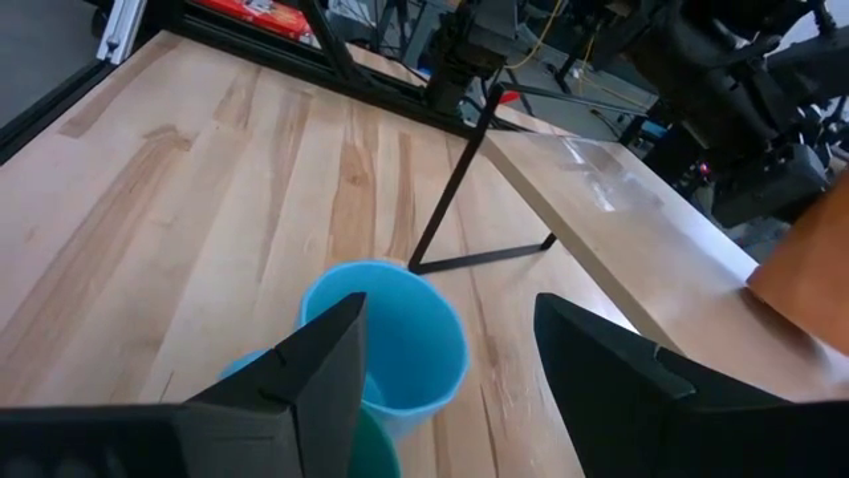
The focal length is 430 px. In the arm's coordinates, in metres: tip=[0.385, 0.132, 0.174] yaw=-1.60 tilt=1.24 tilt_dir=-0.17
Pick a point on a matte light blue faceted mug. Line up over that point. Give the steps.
Matte light blue faceted mug: at (417, 349)
Where the gripper would land: (359, 458)
Error right in the image: about 0.034 m
Error up in the image: about 0.075 m
Image right, in the arm's axes = (cos(yaw), sin(yaw)) = (cos(-1.60), sin(-1.60)) = (-0.029, -1.000)
Image up, in the arm's axes = (-sin(yaw), cos(yaw)) = (1.000, -0.029)
Move = error right * image right + error up * image up = 0.034 * (-0.029, -1.000) + 0.075 * (1.000, -0.029) = (0.074, -0.036) m
Target = tip + move = (0.385, 0.132) + (0.074, -0.036) = (0.459, 0.096) m
Length of the move = sqrt(0.074^2 + (-0.036)^2) = 0.082 m
Lined up before the move (within 0.02 m)? 0.082 >= 0.02, so no
